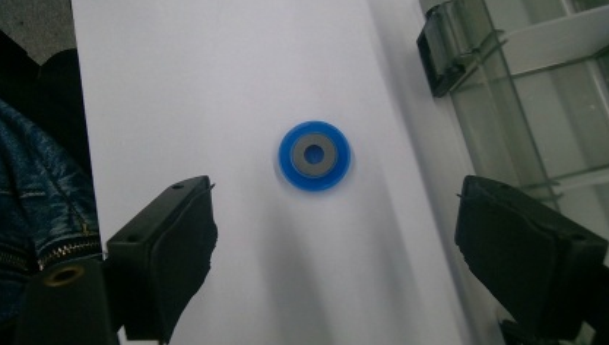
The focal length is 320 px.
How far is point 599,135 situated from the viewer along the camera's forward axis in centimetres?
13.0

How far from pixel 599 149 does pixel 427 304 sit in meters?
0.096

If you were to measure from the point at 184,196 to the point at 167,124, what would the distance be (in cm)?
7.4

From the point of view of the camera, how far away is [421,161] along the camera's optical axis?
0.134 metres

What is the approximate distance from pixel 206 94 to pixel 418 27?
10.0 cm

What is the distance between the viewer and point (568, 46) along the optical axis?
0.116 m

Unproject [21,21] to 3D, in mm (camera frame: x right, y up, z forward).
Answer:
(-846, 452, 949)

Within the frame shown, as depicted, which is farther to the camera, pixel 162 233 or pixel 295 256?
pixel 295 256

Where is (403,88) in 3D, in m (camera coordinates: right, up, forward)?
(0.044, 0.037, 0.139)

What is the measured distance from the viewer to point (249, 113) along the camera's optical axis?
0.461 feet

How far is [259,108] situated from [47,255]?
0.491ft

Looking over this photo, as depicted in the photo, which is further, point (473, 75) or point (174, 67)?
point (174, 67)

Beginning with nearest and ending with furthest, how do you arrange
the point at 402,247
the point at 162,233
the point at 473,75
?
the point at 162,233
the point at 473,75
the point at 402,247

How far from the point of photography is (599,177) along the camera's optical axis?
128 mm

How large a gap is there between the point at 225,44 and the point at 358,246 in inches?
4.24

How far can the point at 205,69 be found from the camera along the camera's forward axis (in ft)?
0.474

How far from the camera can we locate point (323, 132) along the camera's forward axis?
0.130 m

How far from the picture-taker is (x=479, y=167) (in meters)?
0.130

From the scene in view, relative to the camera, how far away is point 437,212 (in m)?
0.131

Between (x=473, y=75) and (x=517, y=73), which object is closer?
(x=473, y=75)

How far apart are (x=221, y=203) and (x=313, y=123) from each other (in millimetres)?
52

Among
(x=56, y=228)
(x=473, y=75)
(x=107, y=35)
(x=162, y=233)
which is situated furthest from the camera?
(x=56, y=228)

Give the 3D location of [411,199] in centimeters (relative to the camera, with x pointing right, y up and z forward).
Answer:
(4.4, -1.1, 13.2)
